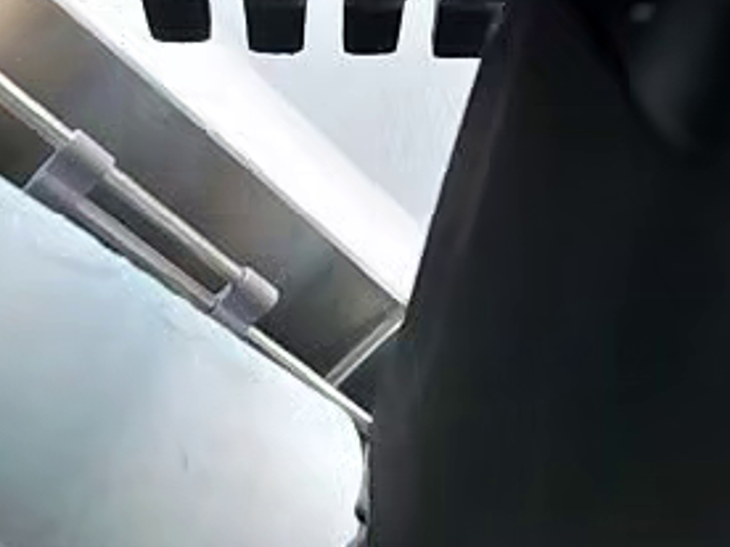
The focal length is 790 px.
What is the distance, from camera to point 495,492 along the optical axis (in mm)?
56

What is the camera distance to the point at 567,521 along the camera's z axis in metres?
0.054

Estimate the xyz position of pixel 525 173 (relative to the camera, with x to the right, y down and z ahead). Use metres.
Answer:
(0.010, -0.006, 0.050)

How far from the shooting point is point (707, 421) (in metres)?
0.048

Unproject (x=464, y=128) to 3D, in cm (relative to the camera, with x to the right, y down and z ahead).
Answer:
(0.8, -1.1, 6.0)

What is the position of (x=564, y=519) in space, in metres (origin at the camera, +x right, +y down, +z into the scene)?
(0.013, 0.015, 0.054)

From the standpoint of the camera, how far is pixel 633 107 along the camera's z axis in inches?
1.73

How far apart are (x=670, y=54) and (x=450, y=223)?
0.069 ft

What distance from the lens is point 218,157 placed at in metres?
0.391

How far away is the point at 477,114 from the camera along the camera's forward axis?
0.186 ft

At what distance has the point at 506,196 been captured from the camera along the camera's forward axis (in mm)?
52

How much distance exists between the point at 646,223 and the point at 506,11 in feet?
0.061

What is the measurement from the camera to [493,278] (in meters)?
0.053

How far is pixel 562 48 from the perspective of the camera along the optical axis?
4.7 centimetres
